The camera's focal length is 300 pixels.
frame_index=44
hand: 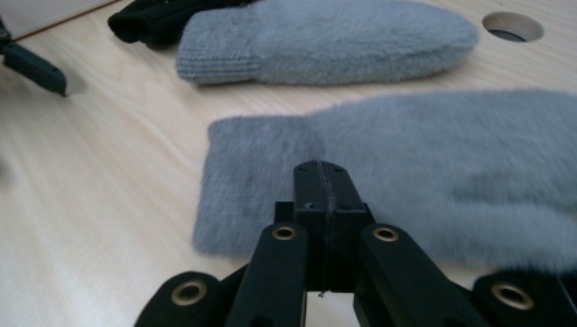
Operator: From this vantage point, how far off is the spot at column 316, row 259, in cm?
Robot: About 7.9cm from the camera.
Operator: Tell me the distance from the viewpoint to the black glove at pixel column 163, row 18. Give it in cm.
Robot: Close to 24.8cm.
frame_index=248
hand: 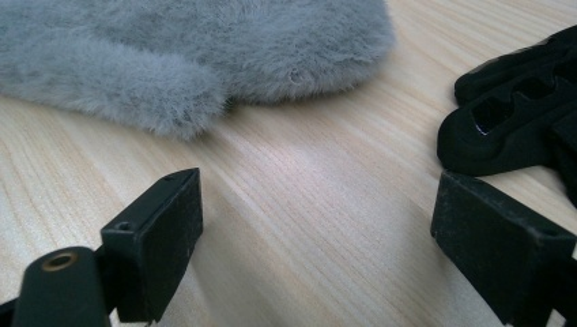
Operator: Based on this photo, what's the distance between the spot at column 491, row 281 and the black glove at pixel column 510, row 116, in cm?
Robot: Close to 7.9cm.
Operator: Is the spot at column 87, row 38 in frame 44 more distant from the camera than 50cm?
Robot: No.
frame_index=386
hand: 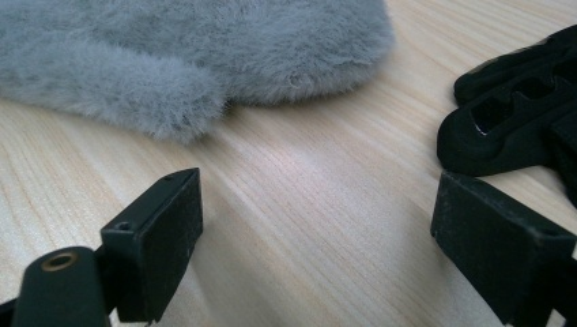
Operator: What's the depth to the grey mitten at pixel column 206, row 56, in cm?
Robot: 11.9cm.
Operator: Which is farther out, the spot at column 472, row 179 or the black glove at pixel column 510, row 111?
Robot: The black glove at pixel column 510, row 111, it's more distant.
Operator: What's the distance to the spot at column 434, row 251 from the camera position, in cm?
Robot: Close to 10.2cm.
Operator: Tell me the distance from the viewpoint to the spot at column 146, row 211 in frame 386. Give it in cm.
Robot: The camera is 6.6cm from the spot at column 146, row 211 in frame 386.
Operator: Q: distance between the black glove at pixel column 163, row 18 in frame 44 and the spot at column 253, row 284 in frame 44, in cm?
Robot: Estimated: 26.0cm.
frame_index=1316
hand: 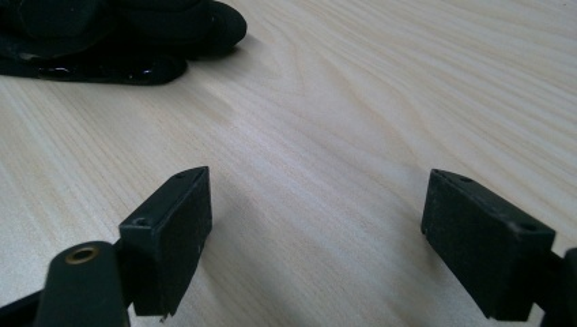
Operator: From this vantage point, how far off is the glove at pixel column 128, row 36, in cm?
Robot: About 13.4cm.
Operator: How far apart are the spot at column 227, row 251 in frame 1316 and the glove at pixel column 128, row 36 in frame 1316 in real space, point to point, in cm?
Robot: The distance is about 10.8cm.
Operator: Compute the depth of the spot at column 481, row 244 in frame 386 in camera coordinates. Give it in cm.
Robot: It's roughly 7.0cm from the lens.
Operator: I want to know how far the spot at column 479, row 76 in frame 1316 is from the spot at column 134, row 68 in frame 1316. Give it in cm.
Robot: roughly 16.4cm
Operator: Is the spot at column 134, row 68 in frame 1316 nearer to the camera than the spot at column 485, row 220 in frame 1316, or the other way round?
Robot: Looks like the spot at column 485, row 220 in frame 1316.
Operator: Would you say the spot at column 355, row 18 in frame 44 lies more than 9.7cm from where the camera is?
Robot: Yes.
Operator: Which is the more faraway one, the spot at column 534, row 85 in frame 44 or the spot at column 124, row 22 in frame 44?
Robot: That would be the spot at column 124, row 22 in frame 44.
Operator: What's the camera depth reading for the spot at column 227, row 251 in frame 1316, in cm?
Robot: It's 10.2cm away.
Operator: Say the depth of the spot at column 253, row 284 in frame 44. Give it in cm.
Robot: I'd estimate 5.7cm.
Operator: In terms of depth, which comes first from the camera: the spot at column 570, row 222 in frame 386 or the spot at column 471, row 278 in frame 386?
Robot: Closer: the spot at column 471, row 278 in frame 386
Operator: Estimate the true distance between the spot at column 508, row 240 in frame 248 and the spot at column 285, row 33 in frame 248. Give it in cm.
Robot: Roughly 9.7cm in a straight line.
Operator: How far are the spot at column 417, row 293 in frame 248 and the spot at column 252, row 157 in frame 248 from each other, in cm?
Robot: The distance is about 7.5cm.
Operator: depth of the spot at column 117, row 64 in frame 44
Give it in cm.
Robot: The depth is 25.2cm.
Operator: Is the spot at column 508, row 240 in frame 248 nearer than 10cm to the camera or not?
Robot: Yes.
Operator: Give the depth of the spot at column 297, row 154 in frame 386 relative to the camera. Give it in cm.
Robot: The depth is 12.0cm.
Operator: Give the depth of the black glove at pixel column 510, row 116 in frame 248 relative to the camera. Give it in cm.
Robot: It's 11.6cm away.
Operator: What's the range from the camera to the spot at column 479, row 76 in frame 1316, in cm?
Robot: It's roughly 14.0cm from the lens.
